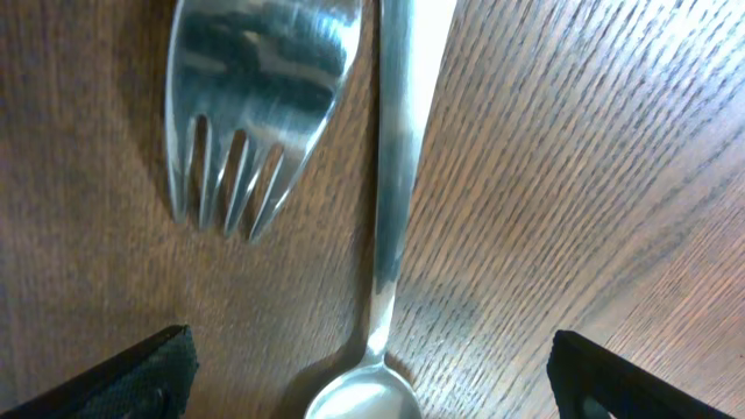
For this image, determine the depth of the shiny fork at x=262, y=52. Use centimetres. No need to be exact. Tell me briefly.

I'd estimate 7 cm.

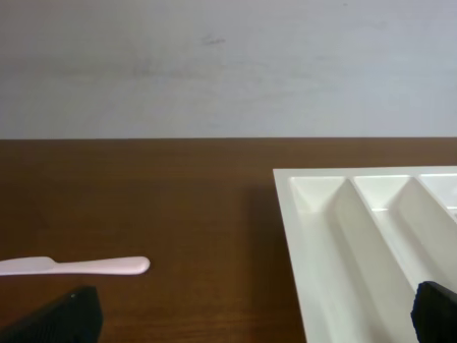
For this image, determine the depth of the tray at x=382, y=234. Use centimetres. No need to be exact. Tell me briefly.

I'd estimate 32 cm.

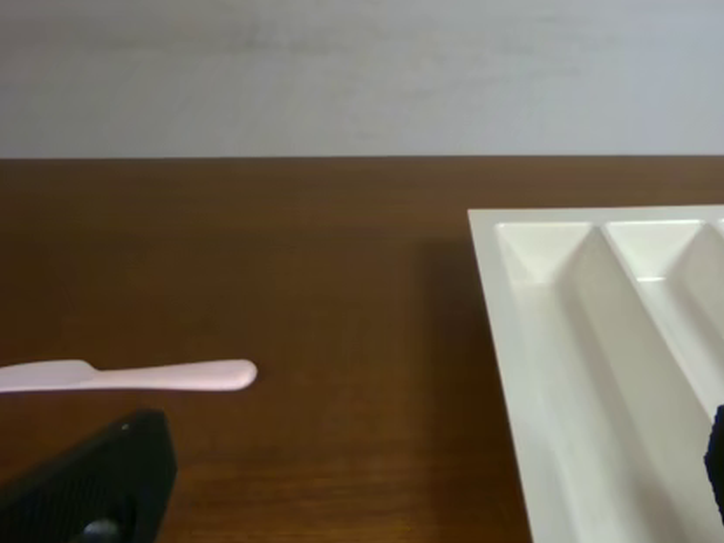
For this image, determine the depth of the tray at x=655, y=320. Use centimetres. No need to be exact. Tell me briefly.

I'd estimate 32 cm.

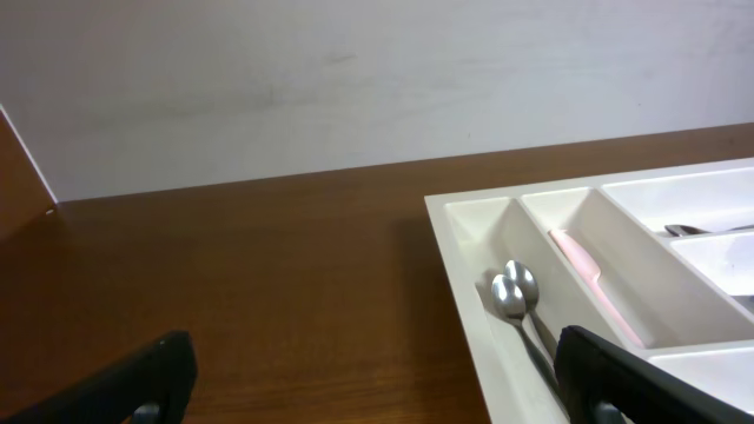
For this image, determine the depth of the tray at x=676, y=280. Use centimetres. No need to be exact. Tell me briefly.

I'd estimate 28 cm.

